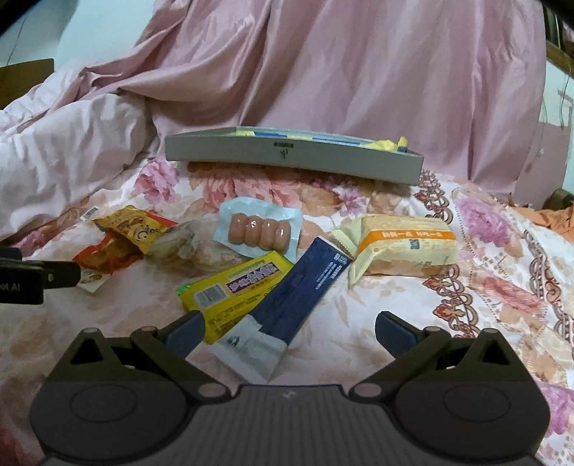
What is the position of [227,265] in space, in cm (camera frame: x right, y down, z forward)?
(-6.0, 1.6, 25.1)

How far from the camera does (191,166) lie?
378mm

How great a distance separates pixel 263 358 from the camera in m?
0.167

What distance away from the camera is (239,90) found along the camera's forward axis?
1.675 ft

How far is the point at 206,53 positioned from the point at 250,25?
12.3 cm

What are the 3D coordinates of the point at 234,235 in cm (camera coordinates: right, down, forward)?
(-5.5, -1.3, 25.9)

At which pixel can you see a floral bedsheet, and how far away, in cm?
(466, 286), 24.8 cm

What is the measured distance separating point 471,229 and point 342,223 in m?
0.173

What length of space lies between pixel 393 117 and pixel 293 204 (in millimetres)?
402

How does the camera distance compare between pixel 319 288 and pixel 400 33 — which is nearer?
pixel 319 288

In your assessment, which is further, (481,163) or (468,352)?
(481,163)

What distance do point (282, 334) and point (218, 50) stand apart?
0.543 meters

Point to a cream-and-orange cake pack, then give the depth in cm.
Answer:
[402,247], 22.9 cm

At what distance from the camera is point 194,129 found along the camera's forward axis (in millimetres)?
511

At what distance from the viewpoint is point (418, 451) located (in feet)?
0.112

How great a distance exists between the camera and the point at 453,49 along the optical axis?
413mm

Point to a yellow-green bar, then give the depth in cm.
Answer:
(236, 286), 21.9 cm

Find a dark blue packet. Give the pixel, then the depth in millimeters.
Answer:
[300,286], 225 millimeters

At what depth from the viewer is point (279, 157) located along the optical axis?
0.304m

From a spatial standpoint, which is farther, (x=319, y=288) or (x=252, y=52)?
(x=252, y=52)

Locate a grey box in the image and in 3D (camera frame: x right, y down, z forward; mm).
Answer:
[293, 157], at (5, -107, 300)

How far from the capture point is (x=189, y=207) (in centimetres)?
37.1

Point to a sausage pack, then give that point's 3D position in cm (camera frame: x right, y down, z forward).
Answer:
[257,229], at (-3.2, -1.9, 26.4)
